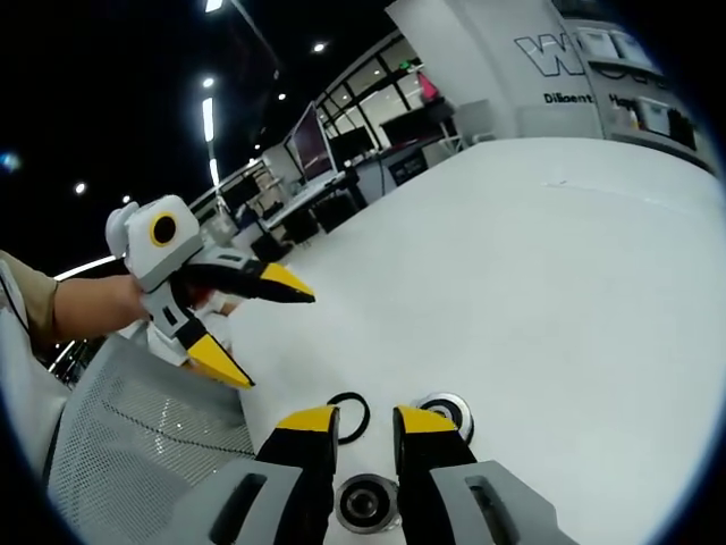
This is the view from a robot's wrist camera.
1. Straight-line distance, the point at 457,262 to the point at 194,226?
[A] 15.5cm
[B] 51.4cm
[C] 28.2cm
[C] 28.2cm
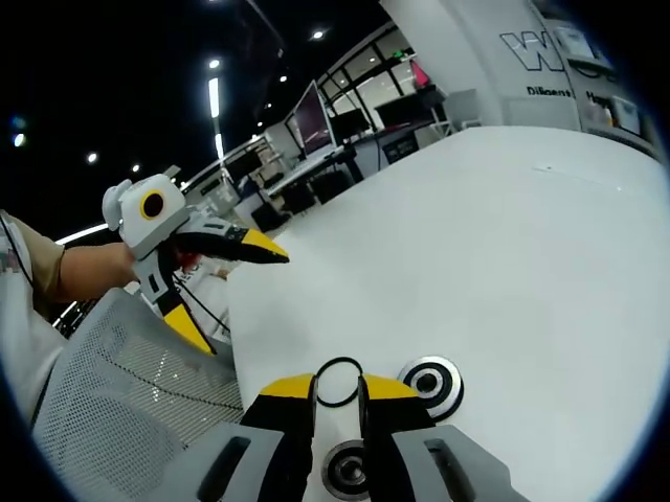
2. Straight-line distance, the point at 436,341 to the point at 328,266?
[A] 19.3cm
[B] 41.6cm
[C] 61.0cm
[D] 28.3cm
[A] 19.3cm
